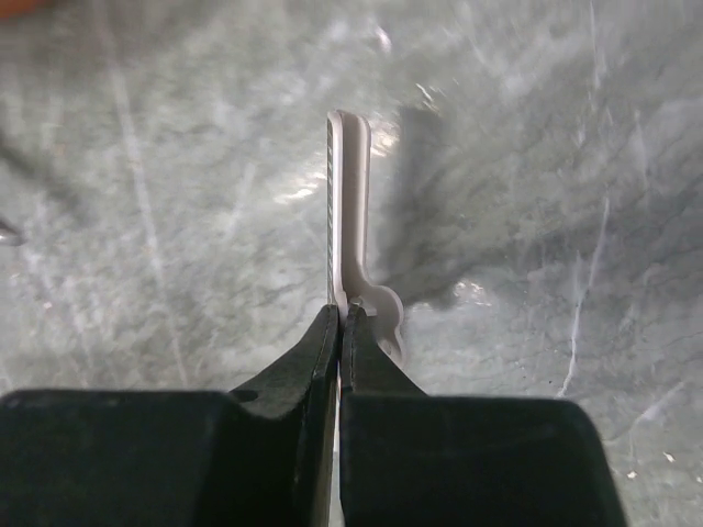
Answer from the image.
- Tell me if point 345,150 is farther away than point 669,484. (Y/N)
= N
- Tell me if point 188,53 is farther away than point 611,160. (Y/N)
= Y
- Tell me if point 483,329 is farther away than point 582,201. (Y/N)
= Y
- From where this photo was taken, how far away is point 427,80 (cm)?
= 16.1
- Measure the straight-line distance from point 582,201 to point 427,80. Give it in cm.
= 7.1
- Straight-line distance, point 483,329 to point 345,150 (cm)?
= 9.7
